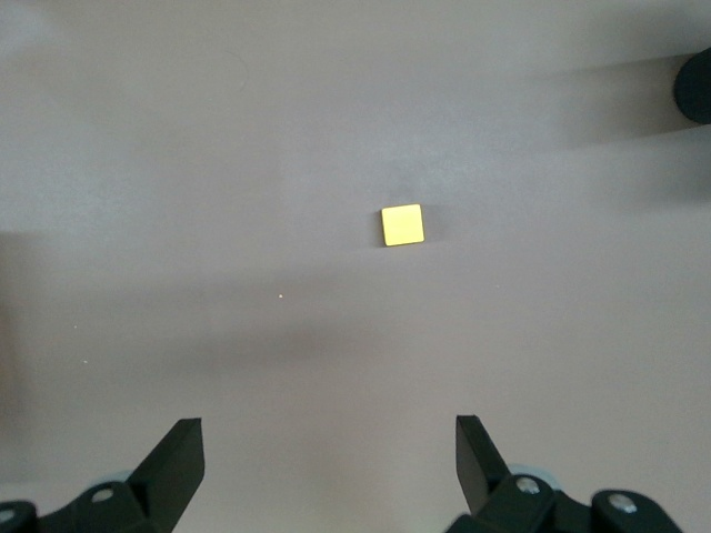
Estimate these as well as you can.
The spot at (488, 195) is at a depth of 23 inches.
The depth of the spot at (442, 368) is 25 inches.
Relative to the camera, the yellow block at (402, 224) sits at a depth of 22 inches.
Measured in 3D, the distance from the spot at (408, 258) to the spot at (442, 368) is 7 inches.
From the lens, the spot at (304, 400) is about 25 inches away.
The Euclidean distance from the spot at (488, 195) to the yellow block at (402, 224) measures 5 inches.
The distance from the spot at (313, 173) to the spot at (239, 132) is 5 inches.
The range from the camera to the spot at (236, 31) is 23 inches.
